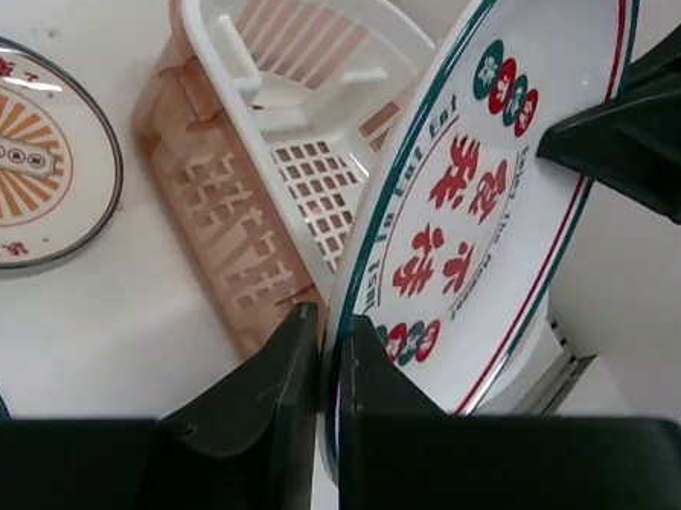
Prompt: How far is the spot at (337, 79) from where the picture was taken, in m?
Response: 0.609 m

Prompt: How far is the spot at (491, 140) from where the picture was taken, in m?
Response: 0.211 m

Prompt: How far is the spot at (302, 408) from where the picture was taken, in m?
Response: 0.084 m

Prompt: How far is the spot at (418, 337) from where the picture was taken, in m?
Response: 0.223 m

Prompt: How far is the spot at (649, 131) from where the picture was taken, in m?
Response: 0.254 m

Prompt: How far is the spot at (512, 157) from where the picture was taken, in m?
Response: 0.233 m

